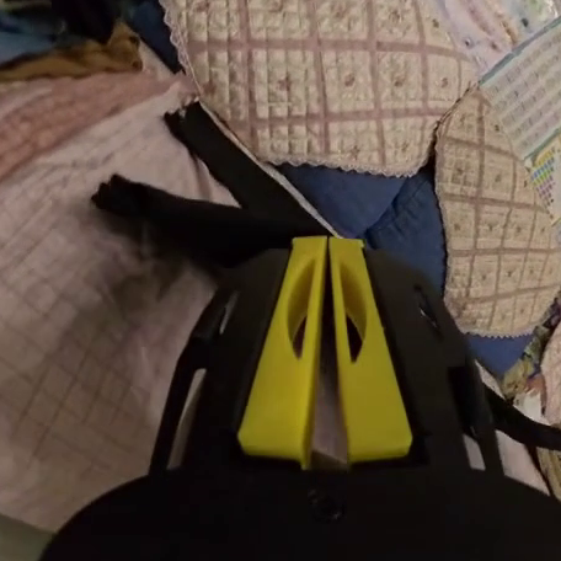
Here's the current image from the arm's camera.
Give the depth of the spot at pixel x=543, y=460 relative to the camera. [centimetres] The camera is separated from the spot at pixel x=543, y=460 by 128.4 centimetres.
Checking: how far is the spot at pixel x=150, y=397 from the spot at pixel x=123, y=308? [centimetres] Between the spot at pixel x=150, y=397 and the spot at pixel x=123, y=308, the distance is 9.3 centimetres.
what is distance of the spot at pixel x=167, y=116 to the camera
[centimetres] The z-distance from the camera to the spot at pixel x=167, y=116 is 62.4 centimetres.
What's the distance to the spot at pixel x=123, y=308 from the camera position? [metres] The distance from the camera to the spot at pixel x=123, y=308 is 0.341 metres.
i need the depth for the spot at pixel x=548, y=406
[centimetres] Measured from the camera, the spot at pixel x=548, y=406 is 187.2 centimetres away.
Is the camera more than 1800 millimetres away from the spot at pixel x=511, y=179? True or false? False.
